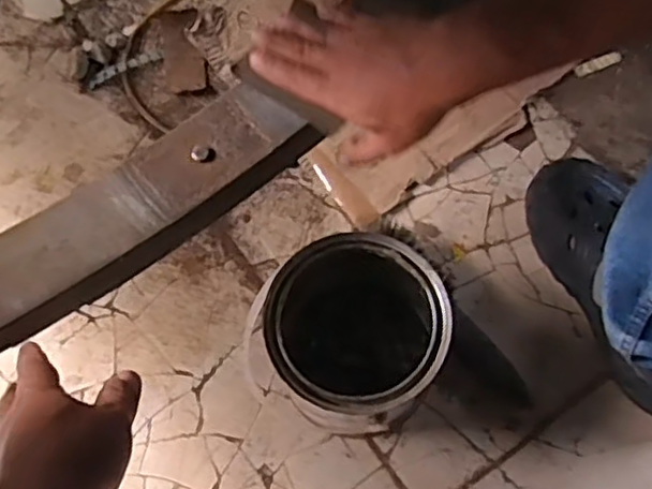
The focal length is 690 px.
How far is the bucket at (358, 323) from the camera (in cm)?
63.7
